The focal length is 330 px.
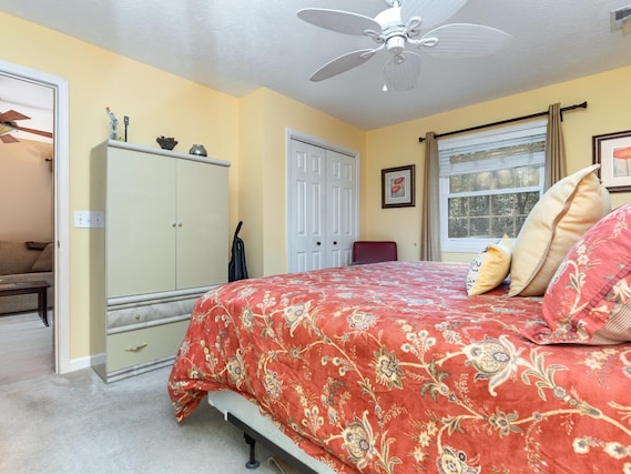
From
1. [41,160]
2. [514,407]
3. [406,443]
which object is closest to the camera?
[514,407]

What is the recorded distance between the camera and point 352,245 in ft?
14.8

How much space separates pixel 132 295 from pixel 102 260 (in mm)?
333

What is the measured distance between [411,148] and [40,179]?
5.84 metres

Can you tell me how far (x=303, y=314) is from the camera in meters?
1.12

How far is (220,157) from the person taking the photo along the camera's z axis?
345 centimetres

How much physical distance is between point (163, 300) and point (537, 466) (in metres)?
2.53

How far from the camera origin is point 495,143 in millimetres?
3662

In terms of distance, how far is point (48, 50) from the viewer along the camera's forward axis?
241cm

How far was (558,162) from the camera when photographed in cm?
319

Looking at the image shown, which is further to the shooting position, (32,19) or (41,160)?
(41,160)

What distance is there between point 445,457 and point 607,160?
3.52 metres

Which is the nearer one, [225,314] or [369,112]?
[225,314]

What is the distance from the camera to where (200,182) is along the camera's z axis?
2.83 meters

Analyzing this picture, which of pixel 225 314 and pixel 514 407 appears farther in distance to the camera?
pixel 225 314

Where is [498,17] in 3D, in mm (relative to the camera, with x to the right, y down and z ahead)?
(1282, -1539, 2298)

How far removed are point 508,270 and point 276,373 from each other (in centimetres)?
99

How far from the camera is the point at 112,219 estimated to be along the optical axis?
2.33 meters

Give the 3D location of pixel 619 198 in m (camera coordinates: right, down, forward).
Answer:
(2.78, -0.36, 3.00)

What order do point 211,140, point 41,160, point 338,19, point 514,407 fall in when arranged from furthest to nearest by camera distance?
point 41,160 > point 211,140 > point 338,19 > point 514,407

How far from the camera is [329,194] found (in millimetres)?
4175

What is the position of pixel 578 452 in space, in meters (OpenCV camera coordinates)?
(0.47, 0.39, 0.59)

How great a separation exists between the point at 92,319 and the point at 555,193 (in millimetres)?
3047
